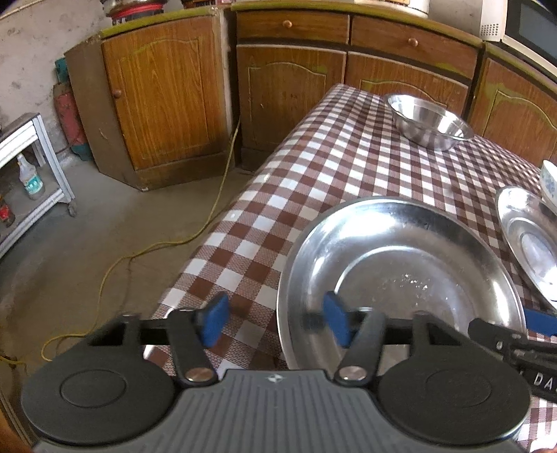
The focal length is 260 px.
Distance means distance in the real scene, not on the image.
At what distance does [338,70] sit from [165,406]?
0.807 meters

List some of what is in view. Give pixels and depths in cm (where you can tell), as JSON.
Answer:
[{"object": "steel bowl", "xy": [428, 122]}, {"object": "yellow cable", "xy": [156, 244]}, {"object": "large steel plate", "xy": [400, 264], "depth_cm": 20.0}]

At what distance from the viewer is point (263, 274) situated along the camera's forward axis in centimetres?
18.6

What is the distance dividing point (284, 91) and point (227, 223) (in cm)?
69.9

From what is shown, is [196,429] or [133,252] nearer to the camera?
[196,429]

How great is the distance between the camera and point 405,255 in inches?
8.15

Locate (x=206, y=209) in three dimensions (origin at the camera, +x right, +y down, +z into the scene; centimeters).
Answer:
(-25.0, -9.7, 89.9)

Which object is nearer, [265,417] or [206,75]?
[265,417]

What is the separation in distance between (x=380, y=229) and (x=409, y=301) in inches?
2.65

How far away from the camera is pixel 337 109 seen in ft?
1.320

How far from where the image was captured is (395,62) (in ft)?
1.766

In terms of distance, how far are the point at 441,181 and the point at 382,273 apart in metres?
0.194

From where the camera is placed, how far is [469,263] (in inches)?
7.47

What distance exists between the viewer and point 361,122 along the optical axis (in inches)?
15.22

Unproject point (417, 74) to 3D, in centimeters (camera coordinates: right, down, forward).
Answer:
(38.9, -45.0, 53.2)

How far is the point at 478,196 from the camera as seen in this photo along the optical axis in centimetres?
27.4

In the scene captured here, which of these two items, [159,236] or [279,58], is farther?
[159,236]

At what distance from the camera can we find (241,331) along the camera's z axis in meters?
0.156
